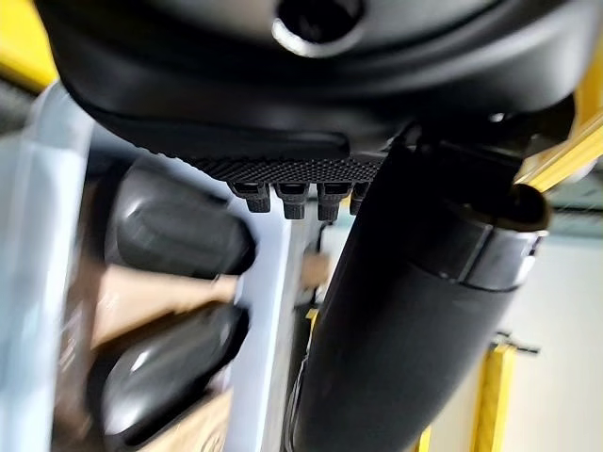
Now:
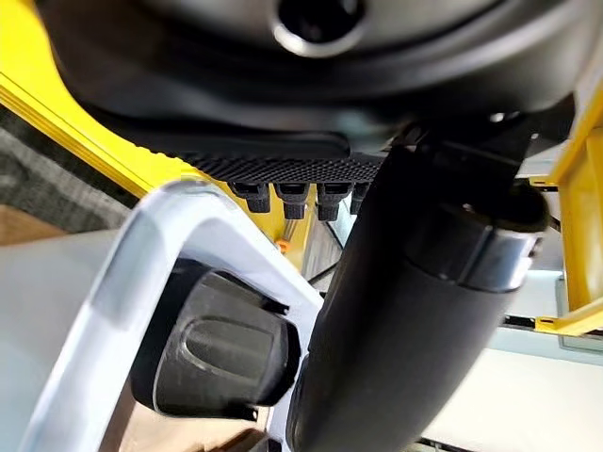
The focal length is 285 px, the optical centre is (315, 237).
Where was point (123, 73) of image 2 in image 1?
on the gripper
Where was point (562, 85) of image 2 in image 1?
on the gripper
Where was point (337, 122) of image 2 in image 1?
on the gripper
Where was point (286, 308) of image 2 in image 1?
[227, 200]
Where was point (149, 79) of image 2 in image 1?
on the gripper
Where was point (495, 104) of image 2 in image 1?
on the gripper
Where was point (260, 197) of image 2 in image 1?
on the gripper
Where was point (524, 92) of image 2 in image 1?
on the gripper
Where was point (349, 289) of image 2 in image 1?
on the gripper
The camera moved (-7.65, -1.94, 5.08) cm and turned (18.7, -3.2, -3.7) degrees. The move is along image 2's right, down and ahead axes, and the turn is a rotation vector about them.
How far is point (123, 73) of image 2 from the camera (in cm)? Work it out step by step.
Same point in image 1: it moves with the camera, so can't triangulate
Depth ~ 5.0 cm
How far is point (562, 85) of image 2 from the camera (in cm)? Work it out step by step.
Same point in image 1: it moves with the camera, so can't triangulate
Depth ~ 4.4 cm
